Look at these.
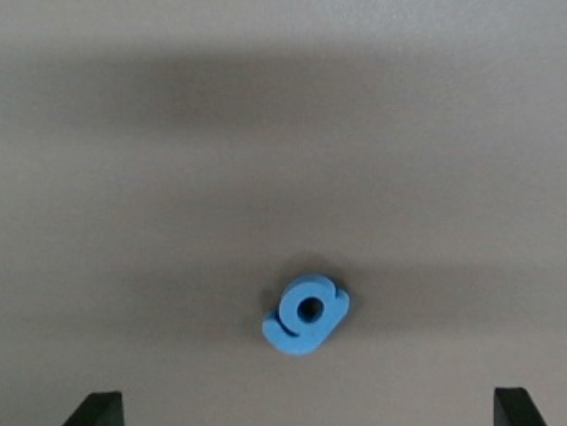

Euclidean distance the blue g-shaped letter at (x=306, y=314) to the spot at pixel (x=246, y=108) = 84 mm
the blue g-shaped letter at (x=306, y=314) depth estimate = 258 mm
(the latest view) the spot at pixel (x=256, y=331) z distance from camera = 265 mm
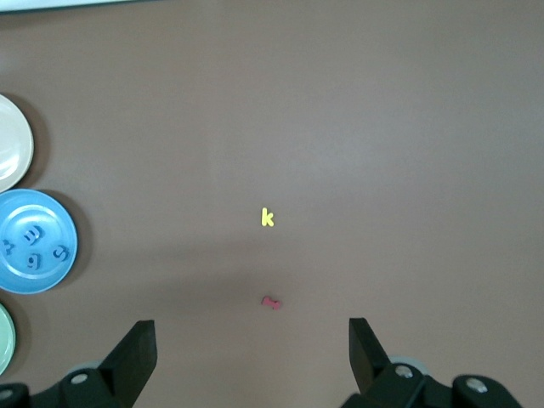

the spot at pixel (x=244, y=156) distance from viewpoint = 620 mm
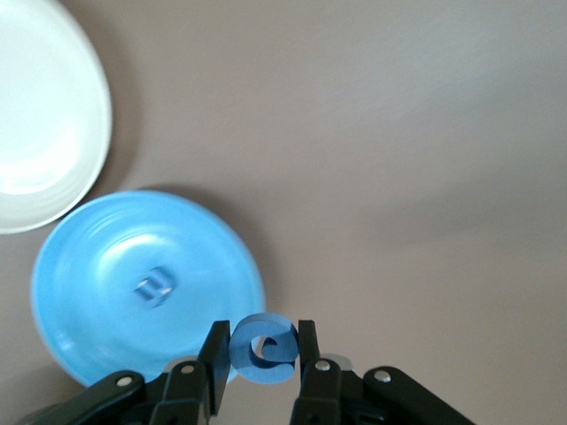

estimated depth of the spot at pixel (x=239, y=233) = 307 mm
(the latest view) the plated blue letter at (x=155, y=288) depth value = 306 mm
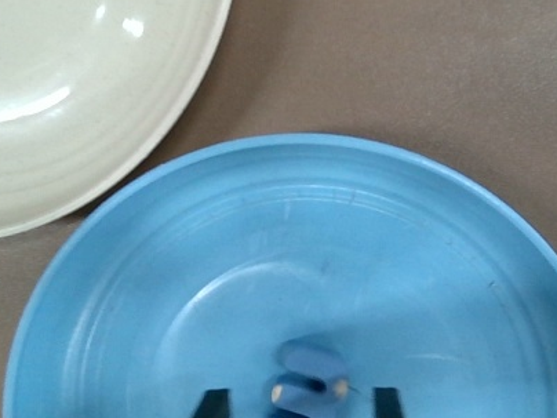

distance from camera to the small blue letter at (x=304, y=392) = 182 mm
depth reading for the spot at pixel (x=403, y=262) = 179 mm
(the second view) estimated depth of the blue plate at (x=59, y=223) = 628 mm
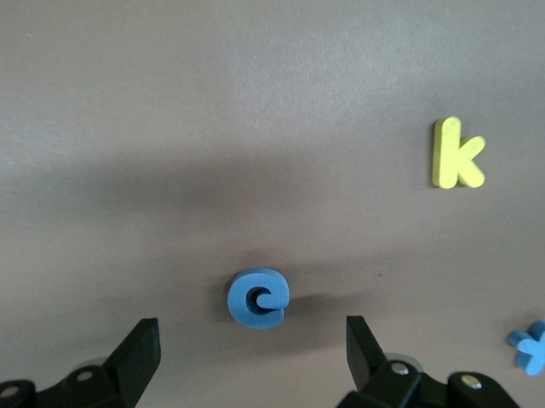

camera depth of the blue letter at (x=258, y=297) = 168 mm
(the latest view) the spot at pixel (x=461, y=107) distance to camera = 156 mm
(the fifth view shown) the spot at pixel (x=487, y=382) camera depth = 94 mm
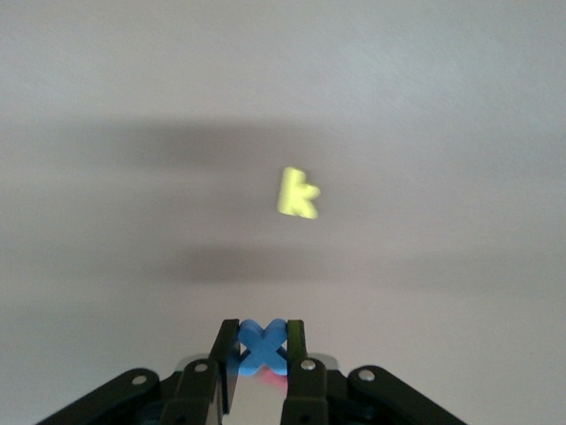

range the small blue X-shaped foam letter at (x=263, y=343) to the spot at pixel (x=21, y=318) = 253 mm
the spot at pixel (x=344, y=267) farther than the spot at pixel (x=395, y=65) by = 43 mm
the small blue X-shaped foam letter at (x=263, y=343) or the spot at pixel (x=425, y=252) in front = the small blue X-shaped foam letter at (x=263, y=343)
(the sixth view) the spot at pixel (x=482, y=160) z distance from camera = 234 mm
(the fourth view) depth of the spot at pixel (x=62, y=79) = 194 mm
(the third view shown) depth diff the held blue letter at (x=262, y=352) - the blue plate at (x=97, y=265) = -159 mm
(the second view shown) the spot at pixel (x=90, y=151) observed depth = 626 mm
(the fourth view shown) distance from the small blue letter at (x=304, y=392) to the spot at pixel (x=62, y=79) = 137 mm
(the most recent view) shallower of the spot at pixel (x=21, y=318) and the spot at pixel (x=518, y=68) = the spot at pixel (x=518, y=68)
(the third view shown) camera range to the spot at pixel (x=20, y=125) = 289 mm
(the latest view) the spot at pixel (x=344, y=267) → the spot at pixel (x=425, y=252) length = 61 mm
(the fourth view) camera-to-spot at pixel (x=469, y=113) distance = 177 mm
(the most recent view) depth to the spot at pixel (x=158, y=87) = 227 mm
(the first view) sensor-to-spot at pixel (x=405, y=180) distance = 242 mm
